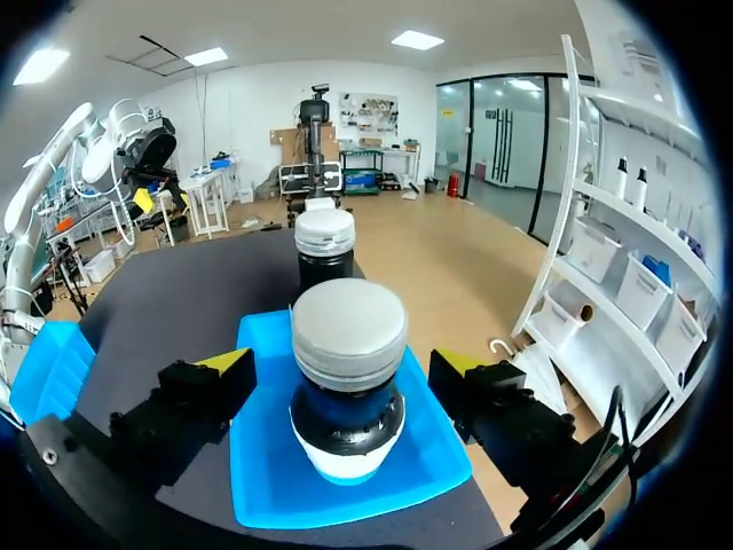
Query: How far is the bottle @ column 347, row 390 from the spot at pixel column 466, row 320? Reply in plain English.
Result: The bottle @ column 347, row 390 and the spot at pixel column 466, row 320 are 1.58 meters apart.
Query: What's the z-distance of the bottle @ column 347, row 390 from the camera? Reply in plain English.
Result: Along the camera's viewing axis, the bottle @ column 347, row 390 is 0.07 meters out.
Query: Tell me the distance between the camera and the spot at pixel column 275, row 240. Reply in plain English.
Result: The estimated depth of the spot at pixel column 275, row 240 from the camera is 0.60 meters.
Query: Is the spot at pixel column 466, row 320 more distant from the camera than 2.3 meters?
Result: nope
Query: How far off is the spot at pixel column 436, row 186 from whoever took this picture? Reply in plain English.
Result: Looking through the camera, the spot at pixel column 436, row 186 is about 4.16 meters away.
